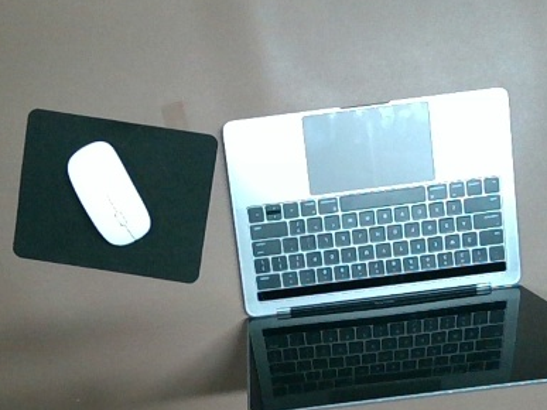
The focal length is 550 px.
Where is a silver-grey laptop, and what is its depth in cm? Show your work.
Position in the image: (378, 204)
Endpoints: (235, 222), (514, 187)
Apparent span = √((514 − 235)² + (222 − 187)²) = 281 px
Actual span ≈ 30.1 cm
Depth = focal length × actual span ÷ apparent span = 550 × 30.1 ÷ 281 = 58.9 cm
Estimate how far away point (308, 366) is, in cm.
47.2
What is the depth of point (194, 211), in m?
0.596
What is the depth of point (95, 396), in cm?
62.0
